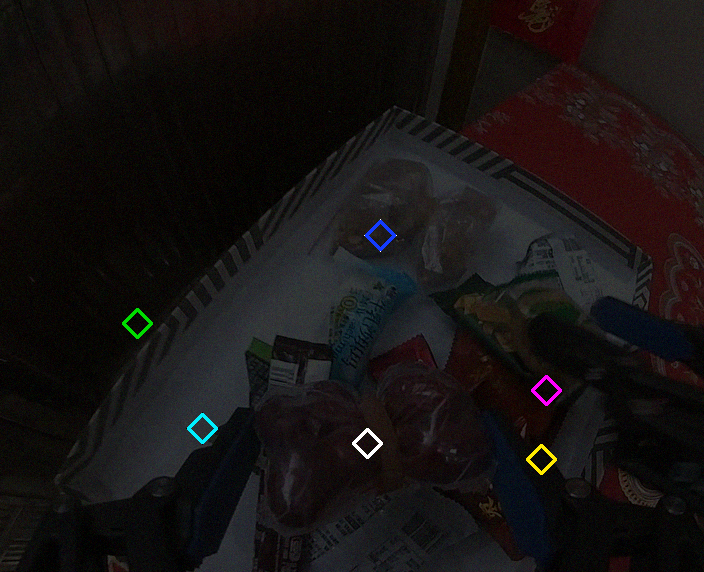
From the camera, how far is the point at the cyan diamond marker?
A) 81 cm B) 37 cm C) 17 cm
C
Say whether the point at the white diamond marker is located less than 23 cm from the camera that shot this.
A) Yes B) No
A
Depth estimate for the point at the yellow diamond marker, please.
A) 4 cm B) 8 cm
B
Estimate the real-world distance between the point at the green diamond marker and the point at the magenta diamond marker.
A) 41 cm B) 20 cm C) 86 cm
A
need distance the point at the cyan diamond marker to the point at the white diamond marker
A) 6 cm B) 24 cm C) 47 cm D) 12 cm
D
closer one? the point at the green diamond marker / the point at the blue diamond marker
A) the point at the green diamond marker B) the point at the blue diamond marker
B
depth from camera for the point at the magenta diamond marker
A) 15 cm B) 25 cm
A
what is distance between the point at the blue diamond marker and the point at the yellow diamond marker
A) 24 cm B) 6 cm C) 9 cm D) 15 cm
D
